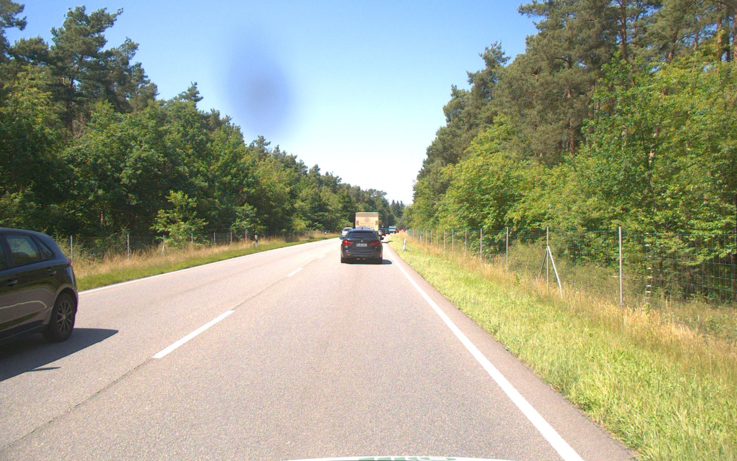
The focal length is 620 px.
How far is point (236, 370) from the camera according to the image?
21.9 feet

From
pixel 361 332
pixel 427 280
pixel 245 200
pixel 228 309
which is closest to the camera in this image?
pixel 361 332

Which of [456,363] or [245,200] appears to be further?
[245,200]

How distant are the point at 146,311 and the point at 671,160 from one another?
15.8 m

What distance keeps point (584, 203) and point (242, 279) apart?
1776 centimetres

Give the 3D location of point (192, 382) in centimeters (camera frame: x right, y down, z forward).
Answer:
(-180, 147, 614)

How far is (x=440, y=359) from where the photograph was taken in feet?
24.1

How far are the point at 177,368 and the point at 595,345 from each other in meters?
5.08

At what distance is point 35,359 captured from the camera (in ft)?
23.2

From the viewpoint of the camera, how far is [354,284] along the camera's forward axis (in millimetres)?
16944

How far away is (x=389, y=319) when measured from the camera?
1050cm

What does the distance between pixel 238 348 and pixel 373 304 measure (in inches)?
199

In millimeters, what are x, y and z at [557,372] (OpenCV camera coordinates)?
(1880, 1427, 6357)

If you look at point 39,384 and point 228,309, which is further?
point 228,309

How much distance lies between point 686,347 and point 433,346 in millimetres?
3034

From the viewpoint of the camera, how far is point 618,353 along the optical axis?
24.6ft

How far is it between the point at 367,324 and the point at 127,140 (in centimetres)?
3871

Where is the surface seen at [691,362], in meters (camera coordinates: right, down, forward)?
(3.59, 1.47, 7.03)

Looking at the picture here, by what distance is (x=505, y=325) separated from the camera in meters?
9.32

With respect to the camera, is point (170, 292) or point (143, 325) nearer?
point (143, 325)

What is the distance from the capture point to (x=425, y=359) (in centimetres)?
743

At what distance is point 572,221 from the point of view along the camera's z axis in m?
29.8

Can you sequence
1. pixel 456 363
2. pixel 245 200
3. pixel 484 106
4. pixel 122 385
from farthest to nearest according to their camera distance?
1. pixel 484 106
2. pixel 245 200
3. pixel 456 363
4. pixel 122 385
